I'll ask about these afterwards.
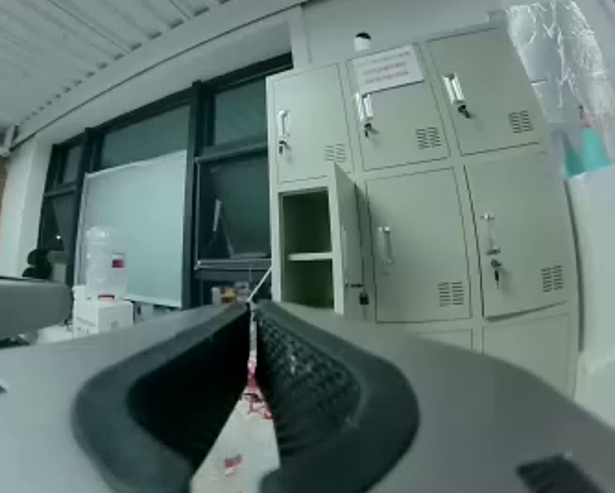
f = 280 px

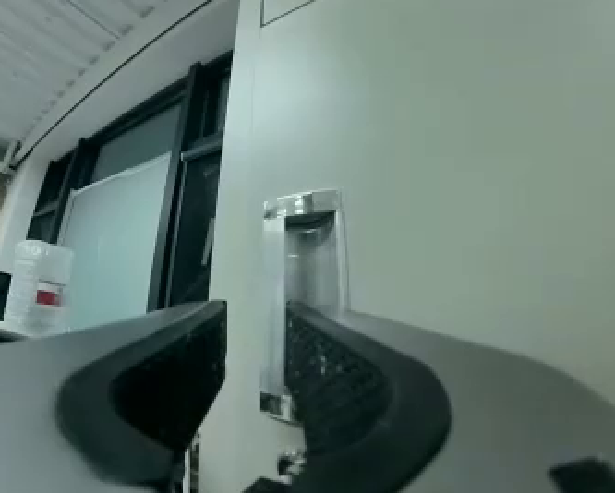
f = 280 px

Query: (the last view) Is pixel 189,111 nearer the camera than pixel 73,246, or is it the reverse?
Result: Pixel 189,111 sits closer.
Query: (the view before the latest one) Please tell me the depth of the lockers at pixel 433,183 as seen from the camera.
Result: Roughly 78.9 centimeters.
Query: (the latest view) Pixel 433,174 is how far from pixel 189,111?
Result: Around 158.3 centimeters, point to point.
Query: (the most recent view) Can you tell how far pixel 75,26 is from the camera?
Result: It's about 113.6 centimeters away.
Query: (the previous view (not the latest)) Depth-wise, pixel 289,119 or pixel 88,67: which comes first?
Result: Pixel 289,119 is nearer the lens.
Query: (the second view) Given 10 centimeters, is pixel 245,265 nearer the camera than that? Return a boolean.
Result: False
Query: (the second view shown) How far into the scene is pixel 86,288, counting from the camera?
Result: I'd estimate 163.9 centimeters.
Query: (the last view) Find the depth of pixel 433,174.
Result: Close to 12.2 centimeters.
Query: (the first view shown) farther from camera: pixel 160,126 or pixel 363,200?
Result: Pixel 160,126, I'd say.
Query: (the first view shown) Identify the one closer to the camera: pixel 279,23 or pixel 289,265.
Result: Pixel 289,265 is closest.
